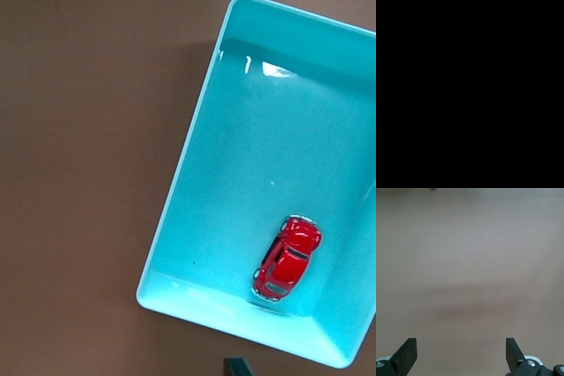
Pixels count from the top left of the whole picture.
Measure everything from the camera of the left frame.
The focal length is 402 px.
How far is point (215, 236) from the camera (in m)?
0.506
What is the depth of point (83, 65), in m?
0.471
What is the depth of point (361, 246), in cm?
46.5
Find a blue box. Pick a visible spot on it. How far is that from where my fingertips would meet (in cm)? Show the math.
Where the fingertips would meet: pixel (108, 365), depth ≈ 16.4 cm
Blue box: pixel (188, 180), depth ≈ 49.4 cm
Forward = object depth − fingertip depth = 49.4 − 16.4 = 33.0 cm
Right of the fingertips ≈ 7.6 cm
Down from the fingertips ≈ -10.7 cm
Distance = √(forward² + right² + down²) = √(33.0² + 7.6² + (-10.7)²) = 35.5 cm
